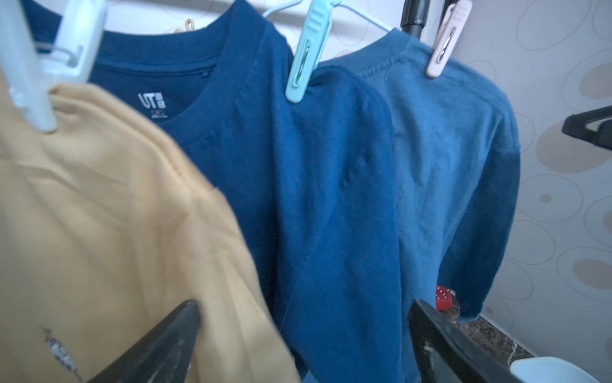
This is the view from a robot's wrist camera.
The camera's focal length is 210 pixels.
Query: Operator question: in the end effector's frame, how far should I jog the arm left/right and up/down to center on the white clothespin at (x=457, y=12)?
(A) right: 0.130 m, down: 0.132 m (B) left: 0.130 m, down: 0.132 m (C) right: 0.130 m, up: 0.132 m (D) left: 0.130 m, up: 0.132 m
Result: (C) right: 0.130 m, up: 0.132 m
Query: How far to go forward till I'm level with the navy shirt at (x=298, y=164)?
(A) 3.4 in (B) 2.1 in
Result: (A) 3.4 in
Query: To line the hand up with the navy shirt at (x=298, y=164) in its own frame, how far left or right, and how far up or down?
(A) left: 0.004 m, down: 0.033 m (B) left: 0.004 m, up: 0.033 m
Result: (B) left: 0.004 m, up: 0.033 m
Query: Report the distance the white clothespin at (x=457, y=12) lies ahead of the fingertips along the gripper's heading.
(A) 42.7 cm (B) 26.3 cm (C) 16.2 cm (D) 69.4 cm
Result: (C) 16.2 cm
